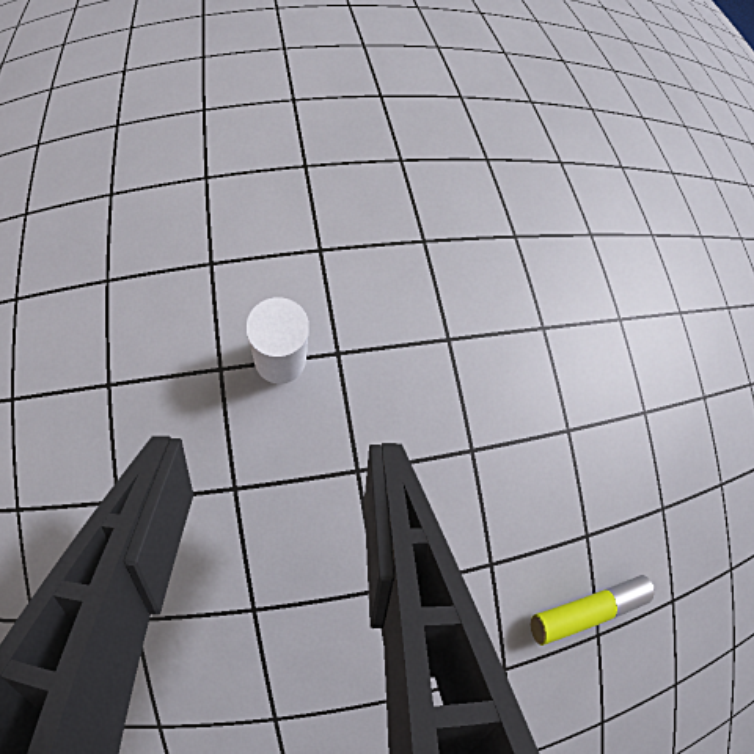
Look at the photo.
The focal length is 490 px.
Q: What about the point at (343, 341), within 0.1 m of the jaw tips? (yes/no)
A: Yes
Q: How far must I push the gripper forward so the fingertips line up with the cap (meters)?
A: 0.037
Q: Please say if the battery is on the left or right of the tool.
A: right
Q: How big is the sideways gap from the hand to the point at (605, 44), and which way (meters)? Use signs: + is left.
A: -0.169
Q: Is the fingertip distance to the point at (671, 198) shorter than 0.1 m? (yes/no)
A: No
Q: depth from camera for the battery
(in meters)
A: 0.125
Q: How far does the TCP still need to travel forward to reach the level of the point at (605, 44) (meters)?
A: 0.215
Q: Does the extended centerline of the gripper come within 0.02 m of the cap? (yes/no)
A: Yes
